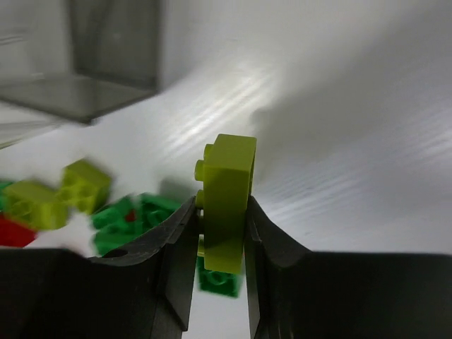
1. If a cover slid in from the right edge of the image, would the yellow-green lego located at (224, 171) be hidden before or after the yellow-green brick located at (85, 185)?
Before.
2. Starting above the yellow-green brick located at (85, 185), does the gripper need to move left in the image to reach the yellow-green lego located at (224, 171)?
No.
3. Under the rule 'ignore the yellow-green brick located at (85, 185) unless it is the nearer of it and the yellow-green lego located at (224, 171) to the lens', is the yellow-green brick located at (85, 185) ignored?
Yes.
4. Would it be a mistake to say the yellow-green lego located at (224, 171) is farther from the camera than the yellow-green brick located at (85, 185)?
Yes.
